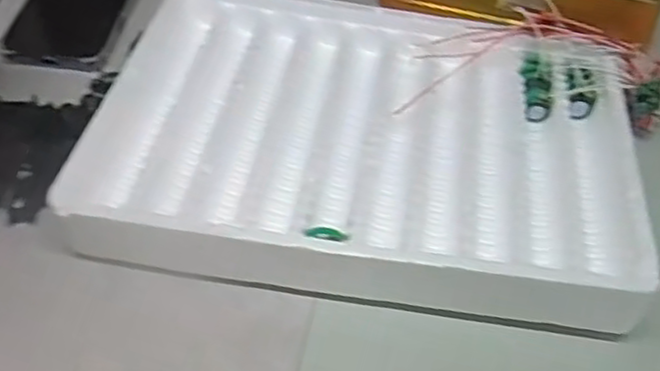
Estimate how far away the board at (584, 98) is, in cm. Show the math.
Edge pixels: (579, 67), (584, 118)
Physical size ≈ 3.8 cm
Size in the image = √((584 − 579)² + (118 − 67)²) = 51 px
Focal length ≈ 690 px
Depth = focal length × physical size ÷ size in the image = 690 × 3.8 ÷ 51 = 51.4 cm
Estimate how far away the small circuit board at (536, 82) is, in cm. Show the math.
Edge pixels: (536, 52), (536, 122)
Physical size ≈ 5.2 cm
Size in the image = 122 − 52 = 70 px
Depth = focal length × physical size ÷ size in the image = 690 × 5.2 ÷ 70 = 51.3 cm
